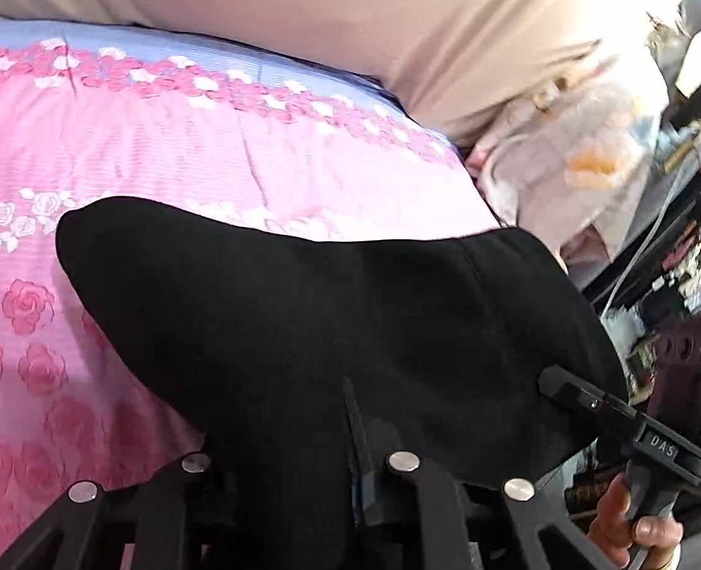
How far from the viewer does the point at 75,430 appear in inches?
6.11

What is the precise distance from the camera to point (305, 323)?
0.499ft

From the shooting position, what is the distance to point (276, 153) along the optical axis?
0.421m

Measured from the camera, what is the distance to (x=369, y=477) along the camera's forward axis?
7.8 centimetres

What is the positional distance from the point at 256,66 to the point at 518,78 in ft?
1.866

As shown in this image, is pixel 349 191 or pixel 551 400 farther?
pixel 349 191

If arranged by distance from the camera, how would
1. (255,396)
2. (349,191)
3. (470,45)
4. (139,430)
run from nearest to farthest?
(255,396) < (139,430) < (349,191) < (470,45)

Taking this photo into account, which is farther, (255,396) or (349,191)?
(349,191)

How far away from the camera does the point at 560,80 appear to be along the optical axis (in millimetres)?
664

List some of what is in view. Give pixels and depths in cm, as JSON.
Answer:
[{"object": "folded black pants", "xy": [328, 334], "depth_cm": 15.4}]

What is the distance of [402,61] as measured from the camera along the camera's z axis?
0.635m

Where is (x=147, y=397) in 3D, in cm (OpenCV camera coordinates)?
(-11.7, 6.7, 19.3)

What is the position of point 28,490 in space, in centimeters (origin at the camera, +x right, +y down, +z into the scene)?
(-15.9, 10.7, 11.9)

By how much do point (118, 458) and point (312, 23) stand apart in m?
0.600

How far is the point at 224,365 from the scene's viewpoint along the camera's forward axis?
12.9 centimetres

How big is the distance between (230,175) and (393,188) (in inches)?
10.37

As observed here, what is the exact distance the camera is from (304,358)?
0.138 m

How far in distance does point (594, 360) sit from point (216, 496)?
0.223m
